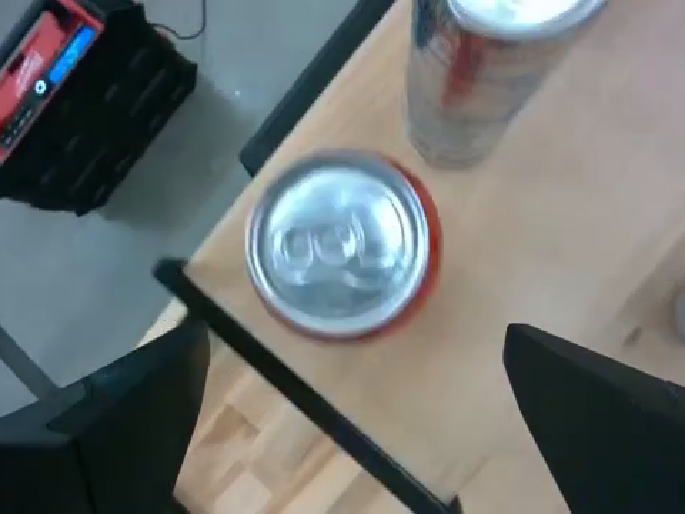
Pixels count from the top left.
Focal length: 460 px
In camera coordinates, the spot at [141, 204] has a depth of 1288 millimetres.
The distance between the lens and the spot at [530, 86] is 155 millimetres.
From the viewpoint of this photo, the spot at [26, 371] is 1307 millimetres away.
The distance from the camera to the spot at [630, 194] is 244 millimetres.
In this photo, of the spot at [363, 69] and the spot at [445, 130], the one closer to the camera is the spot at [445, 130].
The distance of the spot at [141, 204] from the spot at [26, 371] is about 612 millimetres.
